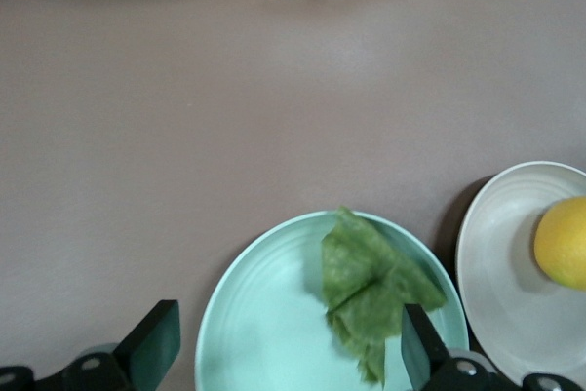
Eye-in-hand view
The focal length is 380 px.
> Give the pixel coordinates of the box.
No box in view, so I can't say.
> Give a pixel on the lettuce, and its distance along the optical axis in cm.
(376, 287), 28.3 centimeters
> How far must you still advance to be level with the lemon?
about 14.0 centimeters
